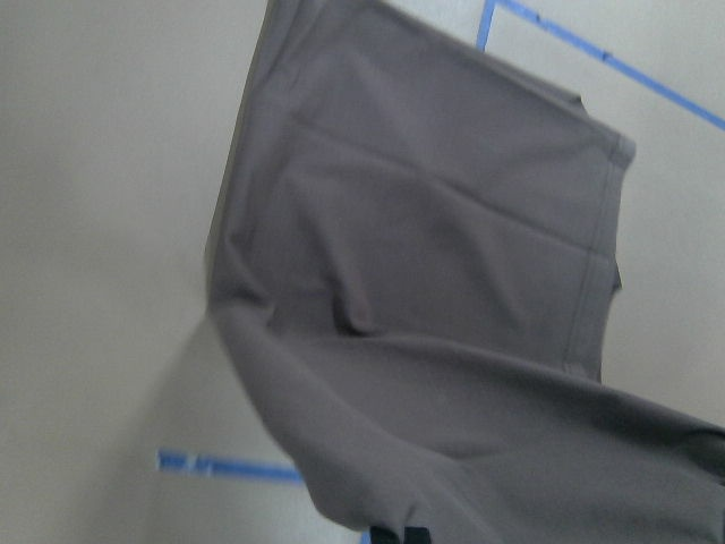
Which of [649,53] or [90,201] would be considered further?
[649,53]

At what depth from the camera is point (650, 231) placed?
0.500 metres

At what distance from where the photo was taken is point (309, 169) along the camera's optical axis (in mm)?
375

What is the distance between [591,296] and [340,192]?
0.251 m

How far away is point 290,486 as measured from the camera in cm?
36.8

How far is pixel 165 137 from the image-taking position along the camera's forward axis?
0.341 metres

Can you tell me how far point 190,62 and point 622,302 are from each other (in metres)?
0.413

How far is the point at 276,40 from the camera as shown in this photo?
0.364m

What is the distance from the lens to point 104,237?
1.075 feet

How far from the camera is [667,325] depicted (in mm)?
507

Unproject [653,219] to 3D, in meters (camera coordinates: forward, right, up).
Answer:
(0.501, 0.276, 0.053)

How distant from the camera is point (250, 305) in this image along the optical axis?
1.159 ft

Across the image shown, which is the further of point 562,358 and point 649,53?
point 649,53

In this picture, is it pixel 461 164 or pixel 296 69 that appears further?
pixel 461 164

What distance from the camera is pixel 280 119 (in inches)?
14.41

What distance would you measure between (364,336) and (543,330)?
164 mm

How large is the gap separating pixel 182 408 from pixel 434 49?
0.322 m

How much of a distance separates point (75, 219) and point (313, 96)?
6.95 inches

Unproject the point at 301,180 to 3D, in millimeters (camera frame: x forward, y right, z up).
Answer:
(372, -43, 67)

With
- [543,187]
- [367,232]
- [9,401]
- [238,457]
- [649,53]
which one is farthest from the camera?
[649,53]

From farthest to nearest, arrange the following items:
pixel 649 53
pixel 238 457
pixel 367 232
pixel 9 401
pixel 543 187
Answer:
pixel 649 53, pixel 543 187, pixel 367 232, pixel 238 457, pixel 9 401

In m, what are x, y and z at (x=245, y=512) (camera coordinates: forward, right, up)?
(0.356, -0.080, -0.161)

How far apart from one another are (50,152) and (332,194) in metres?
0.179
